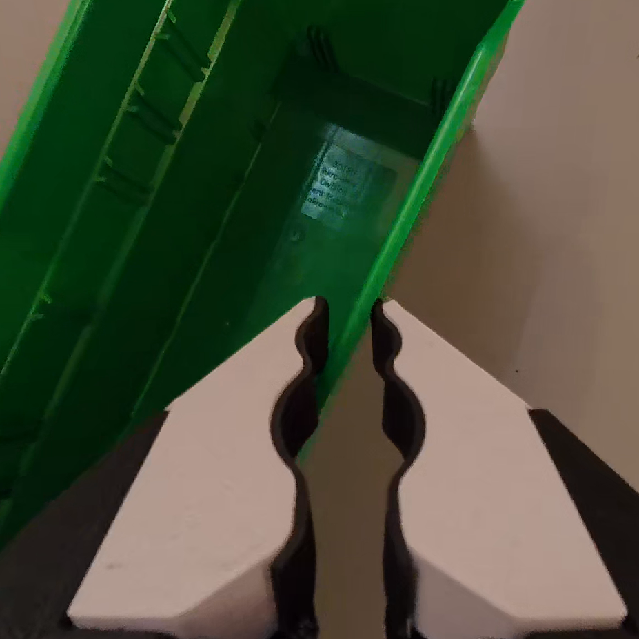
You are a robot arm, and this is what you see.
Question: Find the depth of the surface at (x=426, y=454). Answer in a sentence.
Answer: Relative to the camera, the surface at (x=426, y=454) sits at a depth of 8 centimeters.

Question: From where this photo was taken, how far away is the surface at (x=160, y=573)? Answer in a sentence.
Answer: The surface at (x=160, y=573) is at a depth of 7 centimeters.

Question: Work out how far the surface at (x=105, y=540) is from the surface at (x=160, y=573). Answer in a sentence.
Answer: The real-world distance between the surface at (x=105, y=540) and the surface at (x=160, y=573) is approximately 1 centimeter.

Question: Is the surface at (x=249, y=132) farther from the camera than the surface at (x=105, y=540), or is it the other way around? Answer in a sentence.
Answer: Of the surface at (x=249, y=132) and the surface at (x=105, y=540), the one sitting further away is the surface at (x=249, y=132).

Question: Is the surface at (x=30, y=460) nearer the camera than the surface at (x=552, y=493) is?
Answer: No

